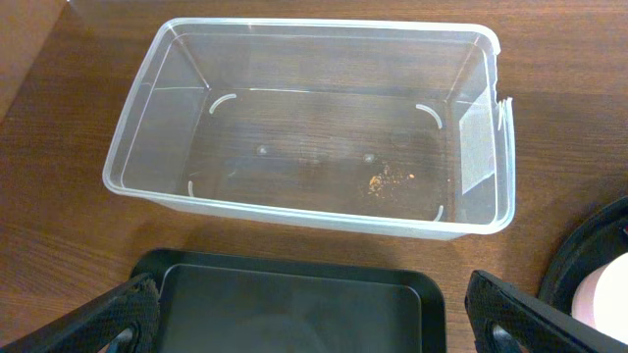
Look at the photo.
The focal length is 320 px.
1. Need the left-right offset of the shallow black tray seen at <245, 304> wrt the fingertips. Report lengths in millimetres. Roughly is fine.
For the shallow black tray seen at <245, 304>: 66 mm to the left.
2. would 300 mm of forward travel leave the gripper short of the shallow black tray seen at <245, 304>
nope
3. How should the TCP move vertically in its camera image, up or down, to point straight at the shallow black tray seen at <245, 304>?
Down from the camera's view.
